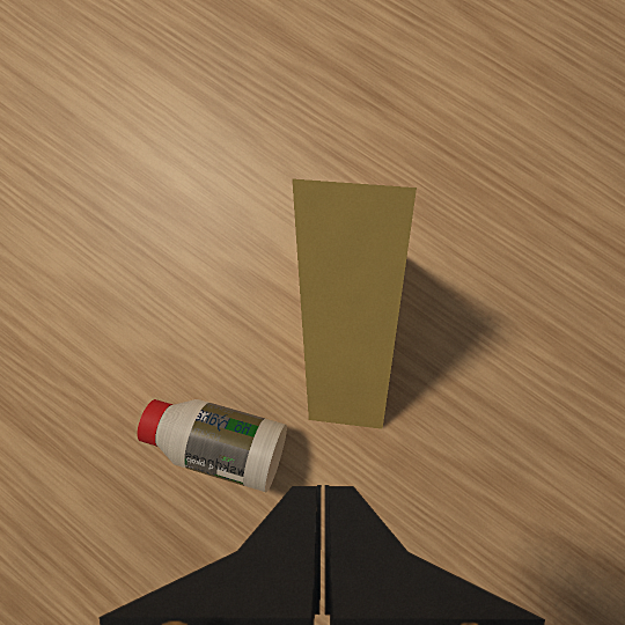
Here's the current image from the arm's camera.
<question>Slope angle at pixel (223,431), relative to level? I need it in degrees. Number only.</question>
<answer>33</answer>
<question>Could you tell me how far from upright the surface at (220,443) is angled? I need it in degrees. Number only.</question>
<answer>78</answer>
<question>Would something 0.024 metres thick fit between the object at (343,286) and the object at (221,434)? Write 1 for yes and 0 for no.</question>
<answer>0</answer>
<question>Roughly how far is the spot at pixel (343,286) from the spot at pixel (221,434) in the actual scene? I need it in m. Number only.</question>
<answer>0.137</answer>
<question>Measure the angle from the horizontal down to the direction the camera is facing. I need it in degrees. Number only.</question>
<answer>82</answer>
